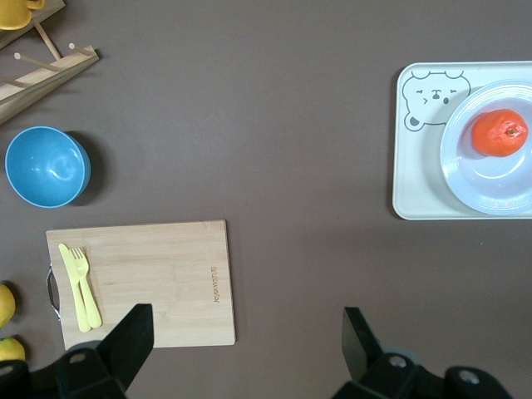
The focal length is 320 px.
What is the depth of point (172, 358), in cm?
62.2
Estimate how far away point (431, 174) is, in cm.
56.2
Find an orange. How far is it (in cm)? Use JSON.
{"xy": [500, 131], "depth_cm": 49.5}
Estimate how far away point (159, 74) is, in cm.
55.4
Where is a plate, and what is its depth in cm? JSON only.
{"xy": [483, 179], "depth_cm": 56.0}
